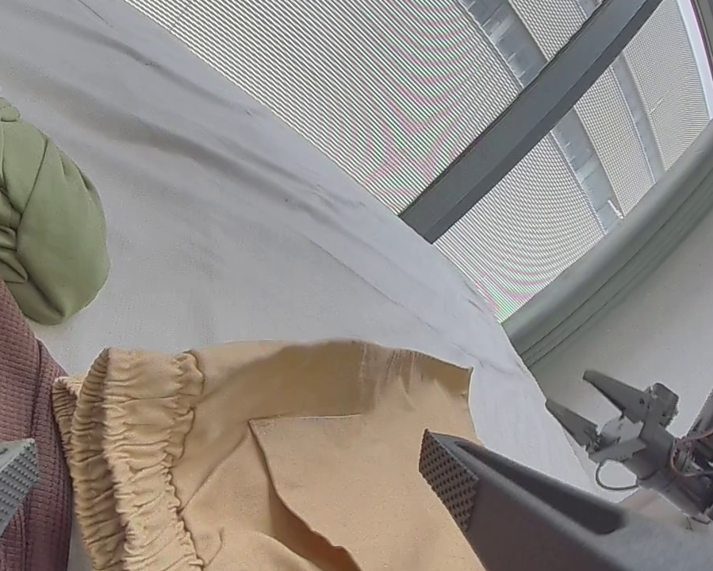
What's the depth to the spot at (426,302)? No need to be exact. 81 cm.
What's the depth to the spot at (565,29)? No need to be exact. 129 cm.
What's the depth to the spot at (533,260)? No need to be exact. 179 cm.
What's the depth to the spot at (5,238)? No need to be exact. 14 cm.
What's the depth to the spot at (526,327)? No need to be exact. 186 cm.
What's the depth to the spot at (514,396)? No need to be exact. 91 cm.
